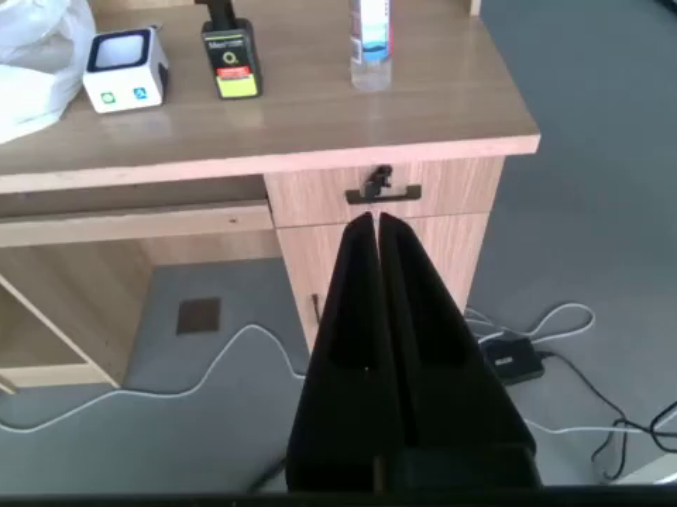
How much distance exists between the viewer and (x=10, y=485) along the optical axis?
978mm

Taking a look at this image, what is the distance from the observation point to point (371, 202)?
62.1cm

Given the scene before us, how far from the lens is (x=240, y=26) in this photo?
1.906 ft

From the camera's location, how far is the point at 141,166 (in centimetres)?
55.5

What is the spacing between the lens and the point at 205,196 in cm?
64.7
